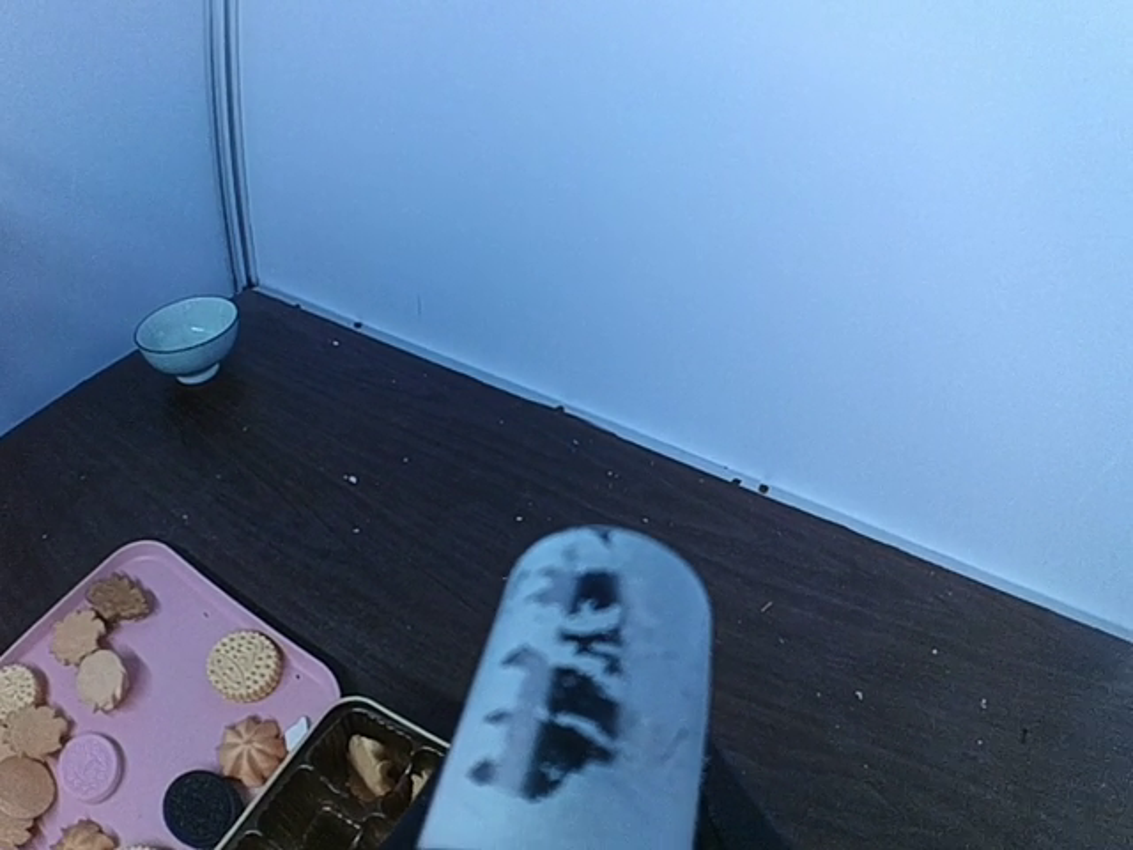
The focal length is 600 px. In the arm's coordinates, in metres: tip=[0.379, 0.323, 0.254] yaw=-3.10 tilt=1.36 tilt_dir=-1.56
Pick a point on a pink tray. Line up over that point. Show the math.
Pink tray: pixel (167, 726)
Going straight down, the gripper lands at: (585, 743)
Gap right in the image ≈ -0.219 m
Gap up in the image ≈ 0.069 m
Image right, in the arm's axes = (cos(yaw), sin(yaw)) = (cos(-3.10), sin(-3.10)) = (-0.999, -0.042)
Image up, in the arm's axes = (-sin(yaw), cos(yaw)) = (0.042, -0.999)
Move = gap right · image right + gap up · image up = -0.219 · (-0.999, -0.042) + 0.069 · (0.042, -0.999) = (0.222, -0.060) m
Goal = tip + move = (0.379, 0.323) + (0.222, -0.060) = (0.601, 0.263) m
Distance to move = √(0.222² + (-0.060)²) = 0.230 m
Lined up already (within 0.02 m)? 0.230 ≥ 0.02, so no
